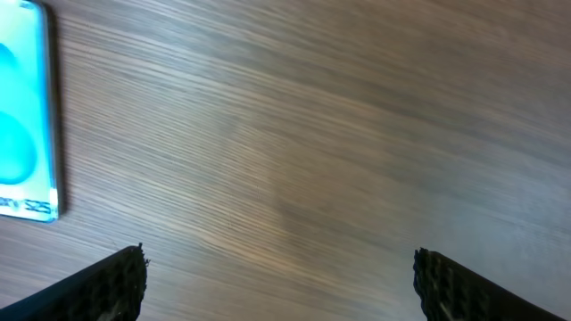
gripper lateral delta to the phone (cm; positive means right)	-17.6
